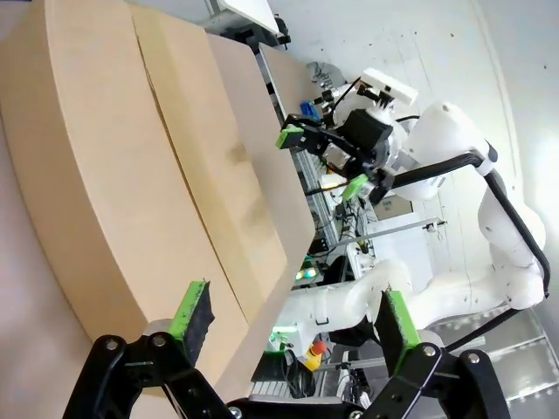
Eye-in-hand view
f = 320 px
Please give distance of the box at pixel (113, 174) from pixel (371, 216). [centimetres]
252.1
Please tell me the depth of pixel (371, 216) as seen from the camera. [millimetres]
2560
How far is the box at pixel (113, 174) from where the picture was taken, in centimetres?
19.7
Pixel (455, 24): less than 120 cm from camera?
no
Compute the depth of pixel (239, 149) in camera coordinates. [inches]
15.0
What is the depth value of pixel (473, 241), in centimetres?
315.8
